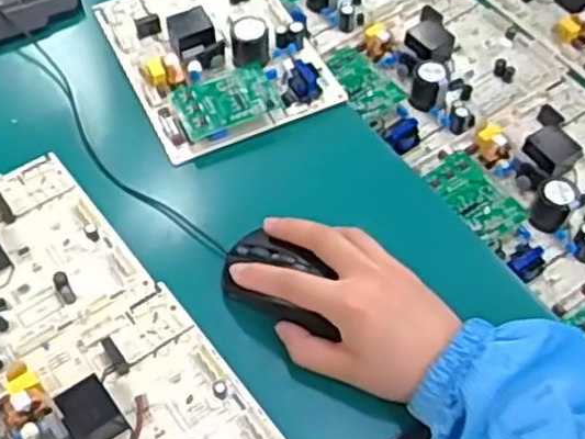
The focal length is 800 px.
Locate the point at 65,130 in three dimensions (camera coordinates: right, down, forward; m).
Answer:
(-0.174, -0.067, 0.598)

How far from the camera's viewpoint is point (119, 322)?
0.496 m

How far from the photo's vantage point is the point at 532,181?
0.597 m

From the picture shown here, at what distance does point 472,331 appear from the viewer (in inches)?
17.92

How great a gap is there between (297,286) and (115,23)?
0.315 metres

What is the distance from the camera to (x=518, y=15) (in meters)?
0.713

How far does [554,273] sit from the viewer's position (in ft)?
1.871

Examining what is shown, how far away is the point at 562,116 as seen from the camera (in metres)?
0.642

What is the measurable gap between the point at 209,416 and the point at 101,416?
2.46 inches

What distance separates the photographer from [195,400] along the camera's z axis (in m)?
0.470

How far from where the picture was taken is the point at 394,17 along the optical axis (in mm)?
715

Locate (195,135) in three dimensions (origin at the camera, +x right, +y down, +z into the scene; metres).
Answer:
(-0.072, -0.061, 0.583)

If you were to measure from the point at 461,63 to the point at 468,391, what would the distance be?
1.124 feet

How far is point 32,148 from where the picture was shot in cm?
59.5

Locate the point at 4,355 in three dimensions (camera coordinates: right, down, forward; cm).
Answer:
(-17.9, 8.4, 48.2)
